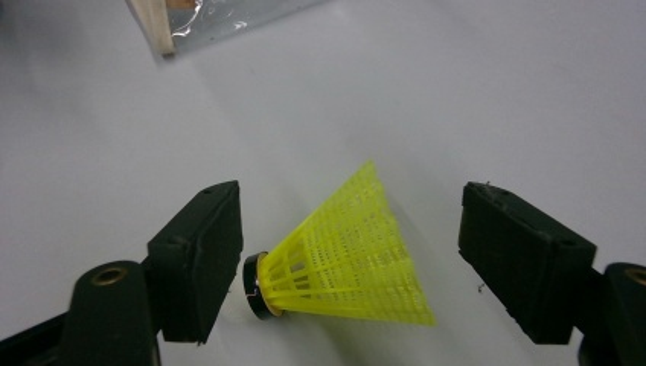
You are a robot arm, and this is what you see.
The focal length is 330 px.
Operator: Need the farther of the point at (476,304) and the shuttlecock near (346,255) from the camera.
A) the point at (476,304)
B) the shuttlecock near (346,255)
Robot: A
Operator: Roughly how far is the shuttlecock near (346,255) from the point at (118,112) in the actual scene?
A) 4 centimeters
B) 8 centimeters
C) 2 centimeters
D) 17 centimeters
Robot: D
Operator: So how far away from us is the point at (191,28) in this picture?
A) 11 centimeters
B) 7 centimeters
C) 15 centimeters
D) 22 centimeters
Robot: D
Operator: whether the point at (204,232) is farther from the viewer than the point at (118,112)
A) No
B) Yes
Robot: A
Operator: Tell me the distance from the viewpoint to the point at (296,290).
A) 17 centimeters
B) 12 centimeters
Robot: B
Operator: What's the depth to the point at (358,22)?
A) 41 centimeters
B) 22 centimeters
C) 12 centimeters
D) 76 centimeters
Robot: B
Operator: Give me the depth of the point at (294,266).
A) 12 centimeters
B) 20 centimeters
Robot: A
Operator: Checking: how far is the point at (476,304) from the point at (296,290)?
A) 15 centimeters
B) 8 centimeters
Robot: B
